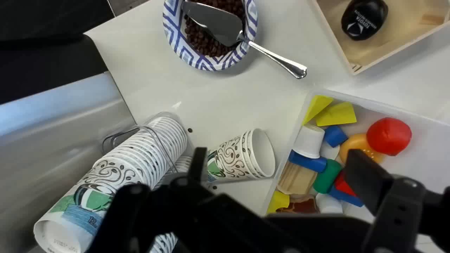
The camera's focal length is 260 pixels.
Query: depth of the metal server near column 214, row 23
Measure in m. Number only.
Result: 0.406
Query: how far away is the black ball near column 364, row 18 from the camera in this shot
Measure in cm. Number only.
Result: 34.0
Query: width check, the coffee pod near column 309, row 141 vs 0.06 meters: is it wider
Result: No
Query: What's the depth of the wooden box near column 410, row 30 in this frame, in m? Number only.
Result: 0.369
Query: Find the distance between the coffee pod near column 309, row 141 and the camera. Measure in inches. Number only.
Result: 16.8
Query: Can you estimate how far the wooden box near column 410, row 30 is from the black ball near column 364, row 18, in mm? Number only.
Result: 87
